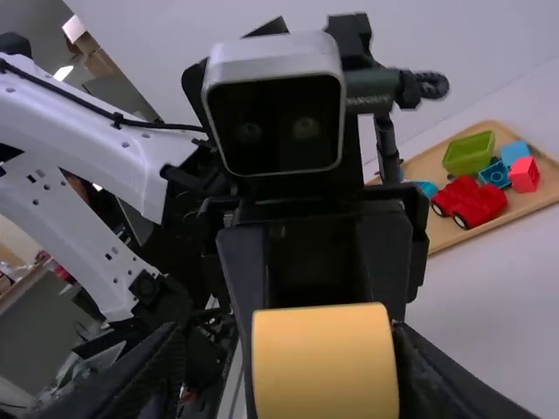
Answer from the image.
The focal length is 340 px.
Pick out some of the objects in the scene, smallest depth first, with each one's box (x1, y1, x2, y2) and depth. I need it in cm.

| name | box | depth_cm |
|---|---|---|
| red toy block | [508, 156, 540, 193] | 40.6 |
| red toy car | [431, 175, 507, 230] | 42.9 |
| blue toy block | [479, 161, 511, 189] | 44.8 |
| blue toy block | [500, 140, 530, 170] | 45.4 |
| wooden tray | [402, 120, 559, 255] | 46.0 |
| green toy bin | [442, 131, 495, 176] | 48.3 |

